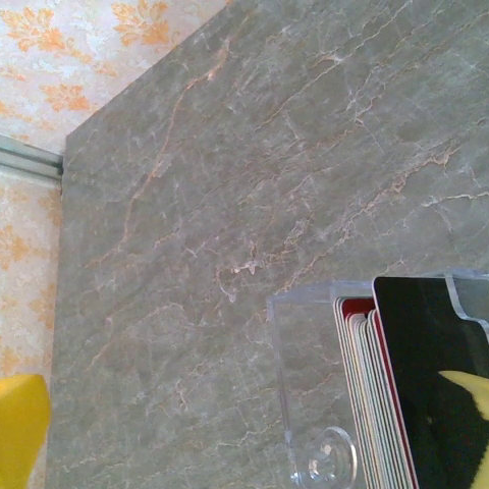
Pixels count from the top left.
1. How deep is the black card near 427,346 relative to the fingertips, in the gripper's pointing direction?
1.2 cm.
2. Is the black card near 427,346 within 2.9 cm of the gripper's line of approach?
No.
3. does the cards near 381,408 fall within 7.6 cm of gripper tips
Yes.
